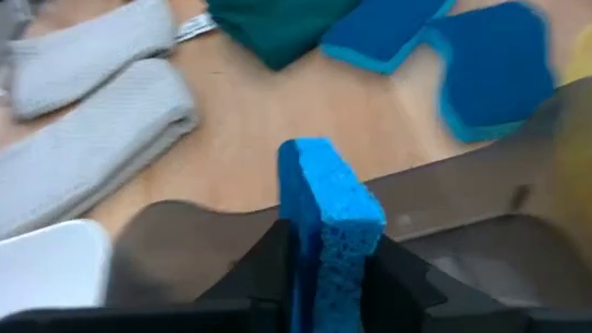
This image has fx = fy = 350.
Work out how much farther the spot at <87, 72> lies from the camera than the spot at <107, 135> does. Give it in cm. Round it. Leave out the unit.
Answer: 8
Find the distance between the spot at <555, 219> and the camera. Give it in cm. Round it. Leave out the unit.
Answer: 17
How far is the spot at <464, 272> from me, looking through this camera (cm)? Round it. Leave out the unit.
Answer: 17
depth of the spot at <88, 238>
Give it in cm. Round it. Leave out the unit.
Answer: 14
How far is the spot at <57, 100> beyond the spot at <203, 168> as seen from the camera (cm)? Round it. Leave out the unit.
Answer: 8
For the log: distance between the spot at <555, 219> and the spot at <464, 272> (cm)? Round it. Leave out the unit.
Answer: 5
